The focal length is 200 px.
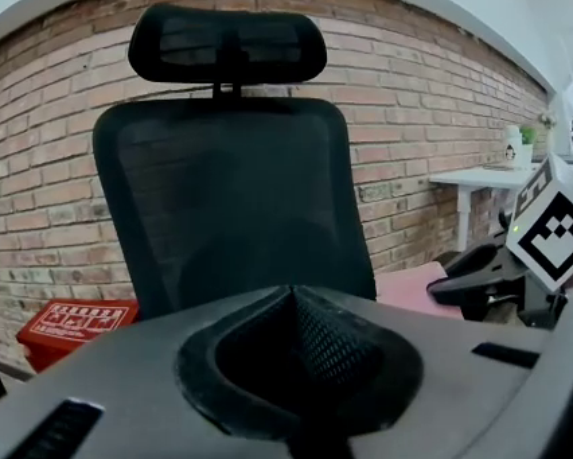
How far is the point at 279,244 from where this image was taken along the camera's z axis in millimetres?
387

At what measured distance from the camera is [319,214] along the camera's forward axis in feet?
1.377

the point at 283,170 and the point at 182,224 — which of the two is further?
the point at 283,170

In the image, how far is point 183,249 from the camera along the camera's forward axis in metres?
0.327

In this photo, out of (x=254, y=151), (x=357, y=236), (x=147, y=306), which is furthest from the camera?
(x=357, y=236)

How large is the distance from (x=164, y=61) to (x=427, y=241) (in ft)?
3.243

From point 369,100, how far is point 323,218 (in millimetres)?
441

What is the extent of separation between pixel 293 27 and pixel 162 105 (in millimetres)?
319

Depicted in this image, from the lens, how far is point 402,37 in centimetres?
49.8

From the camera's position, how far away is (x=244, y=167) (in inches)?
14.65

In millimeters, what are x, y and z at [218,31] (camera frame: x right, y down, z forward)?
(-131, -358, 256)

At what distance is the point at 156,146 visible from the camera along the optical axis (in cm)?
31.2

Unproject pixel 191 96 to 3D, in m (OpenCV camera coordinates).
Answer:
(-0.245, -0.328, 0.414)

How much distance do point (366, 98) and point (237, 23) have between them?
1.461ft

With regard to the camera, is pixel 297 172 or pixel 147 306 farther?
pixel 297 172

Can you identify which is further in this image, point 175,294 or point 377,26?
point 377,26

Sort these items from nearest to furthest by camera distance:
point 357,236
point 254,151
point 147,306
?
point 147,306
point 254,151
point 357,236

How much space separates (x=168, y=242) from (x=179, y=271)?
0.165ft

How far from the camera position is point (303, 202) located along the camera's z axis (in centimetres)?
40.9

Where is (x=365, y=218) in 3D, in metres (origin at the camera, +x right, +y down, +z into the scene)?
(0.252, -0.030, 0.627)

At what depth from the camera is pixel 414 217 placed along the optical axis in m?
0.686

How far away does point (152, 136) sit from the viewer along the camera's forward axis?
30.8 centimetres
